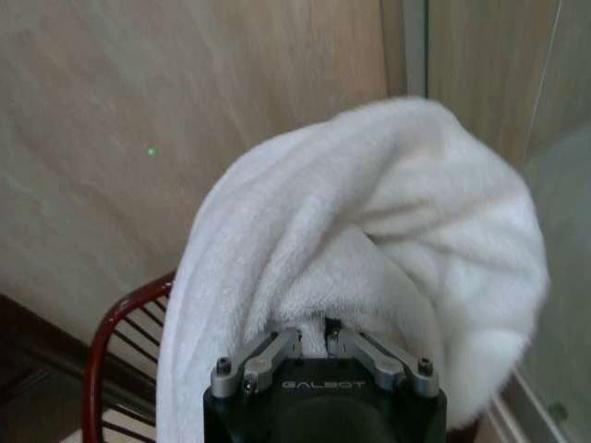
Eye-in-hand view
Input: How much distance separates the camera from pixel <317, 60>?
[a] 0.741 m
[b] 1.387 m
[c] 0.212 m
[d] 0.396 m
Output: d
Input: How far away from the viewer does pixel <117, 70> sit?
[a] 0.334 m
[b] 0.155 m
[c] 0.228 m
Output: a
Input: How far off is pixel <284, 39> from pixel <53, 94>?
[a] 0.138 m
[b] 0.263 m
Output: b
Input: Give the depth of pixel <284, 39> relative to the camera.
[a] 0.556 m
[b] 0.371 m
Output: b
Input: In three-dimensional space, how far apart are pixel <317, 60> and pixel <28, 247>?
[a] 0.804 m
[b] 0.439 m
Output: b
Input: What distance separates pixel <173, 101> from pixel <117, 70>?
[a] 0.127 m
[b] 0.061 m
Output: b
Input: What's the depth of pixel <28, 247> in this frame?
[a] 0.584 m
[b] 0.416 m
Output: b
